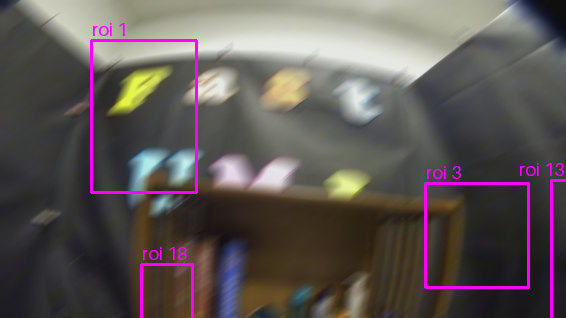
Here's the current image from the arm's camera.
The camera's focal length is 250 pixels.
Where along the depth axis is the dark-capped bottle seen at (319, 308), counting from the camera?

51.7 cm.

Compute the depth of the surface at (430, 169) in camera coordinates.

112.6 cm.

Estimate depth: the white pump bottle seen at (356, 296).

52.7 cm.

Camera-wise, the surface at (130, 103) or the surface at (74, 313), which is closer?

The surface at (74, 313).

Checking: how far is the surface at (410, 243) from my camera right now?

49.9 cm.

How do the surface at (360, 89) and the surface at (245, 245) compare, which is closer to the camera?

The surface at (245, 245).

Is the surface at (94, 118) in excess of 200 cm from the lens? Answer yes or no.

No.

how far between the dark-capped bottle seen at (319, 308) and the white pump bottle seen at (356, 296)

10.3 cm.

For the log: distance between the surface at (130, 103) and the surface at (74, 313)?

133.4 cm.

